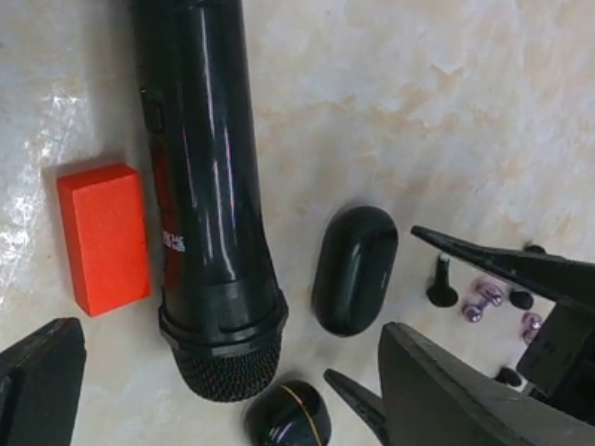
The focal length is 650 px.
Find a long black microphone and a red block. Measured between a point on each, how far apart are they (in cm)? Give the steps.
Long black microphone: at (222, 312), depth ≈ 23.0 cm
Red block: at (98, 194), depth ≈ 21.4 cm
Offset in the image plane ≈ 5.8 cm
Depth offset = 23.0 - 21.4 = 1.6 cm
Distance = sqrt(offset in the image plane^2 + depth offset^2) = sqrt(5.8^2 + 1.6^2) = 6.0 cm
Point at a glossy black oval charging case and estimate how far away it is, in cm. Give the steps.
Pixel: (362, 238)
Opposite edges: (337, 335), (370, 205)
Span in pixels = sqrt((370 - 337)^2 + (335 - 205)^2) = 134 px
True span ≈ 6.5 cm
Distance = focal length * true span / span in pixels = 650 * 6.5 / 134 = 31.5 cm
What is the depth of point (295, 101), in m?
0.268
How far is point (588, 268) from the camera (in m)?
0.249
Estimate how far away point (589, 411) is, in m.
0.259
